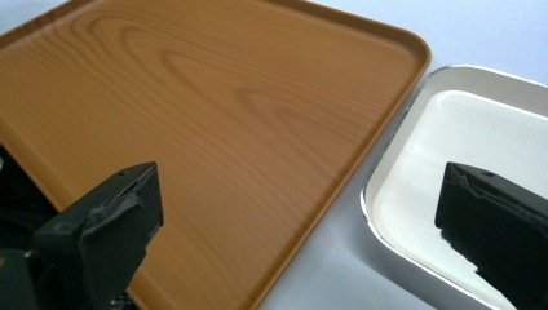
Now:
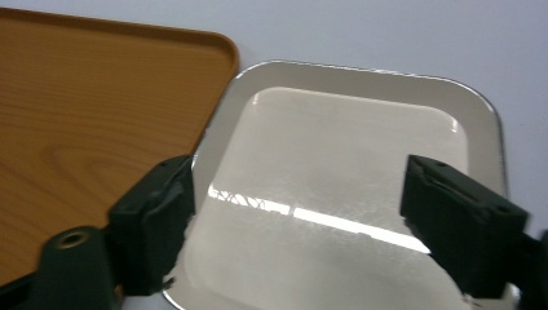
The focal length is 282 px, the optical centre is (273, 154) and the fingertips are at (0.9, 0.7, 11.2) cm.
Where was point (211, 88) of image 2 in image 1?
[395, 78]
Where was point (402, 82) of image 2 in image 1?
out of view
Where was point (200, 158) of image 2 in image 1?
[398, 131]
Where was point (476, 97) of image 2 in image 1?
out of view
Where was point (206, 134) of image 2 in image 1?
[403, 117]
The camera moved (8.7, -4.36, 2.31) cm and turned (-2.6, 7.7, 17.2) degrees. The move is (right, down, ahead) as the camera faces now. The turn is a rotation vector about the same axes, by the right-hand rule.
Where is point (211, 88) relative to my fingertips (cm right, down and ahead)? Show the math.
In image 1: (395, 78)
Lens distortion: small
With the camera's turn undone = (395, 78) rotated by (2.6, -7.7, -17.2) degrees = (326, 41)
Parallax in x = 326 - 211 = 115 px
Pixels from centre = 326 - 273 = 53 px
Depth = (focal length × move right - pixels from centre × move ahead) / parallax = (282 × 8.7 - 53 × 2.31) / 115 = (2453.4 - 122.43) / 115 = 2330.97 / 115 = 20.3 cm
Right of the camera = (x - centre x) × depth / focal length = (211 - 273) × 20.3 / 282 = -4.5 cm
Down from the camera = (y - centre y) × depth / focal length = (88 - 154) × 20.3 / 282 = -4.8 cm
Offset = (right, down, depth) - fingertips = (-4.5, -4.8, 20.3) - (0.9, 0.7, 11.2) = (-5.4, -5.5, 9.1) cm
Is that point where the fingertips would close? no
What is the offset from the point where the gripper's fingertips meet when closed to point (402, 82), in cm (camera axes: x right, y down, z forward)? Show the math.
In image 1: out of view, so can't triangulate
Estimated depth ≈ 16.9 cm
Right of the camera = (x - centre x) × depth / focal length = (402 - 273) × 16.9 / 282 = 7.7 cm
Down from the camera = (y - centre y) × depth / focal length = (82 - 154) × 16.9 / 282 = -4.3 cm
Offset = (right, down, depth) - fingertips = (7.7, -4.3, 16.9) - (0.9, 0.7, 11.2) = (6.8, -5.0, 5.7) cm
Is that point where the fingertips would close? no
